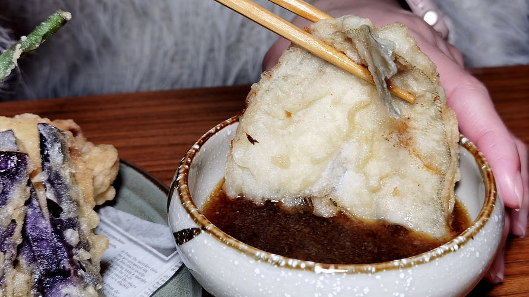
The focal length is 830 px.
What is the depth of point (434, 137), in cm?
32.2
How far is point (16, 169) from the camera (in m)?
0.31
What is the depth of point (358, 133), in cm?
32.1
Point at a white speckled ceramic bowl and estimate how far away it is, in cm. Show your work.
Location: (319, 283)
Edges: (178, 246), (482, 275)
Apparent span = sqrt((482 - 178)**2 + (275 - 246)**2) = 305 px
Physical span ~ 10.4 cm
Distance from the camera = focal length * physical span / apparent span = 830 * 10.4 / 305 = 28.3 cm
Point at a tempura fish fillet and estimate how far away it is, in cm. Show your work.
Location: (350, 134)
Edges: (241, 118), (458, 151)
Apparent span = sqrt((458 - 241)**2 + (151 - 118)**2) = 219 px
Physical span ~ 8.5 cm
Distance from the camera = focal length * physical span / apparent span = 830 * 8.5 / 219 = 32.2 cm
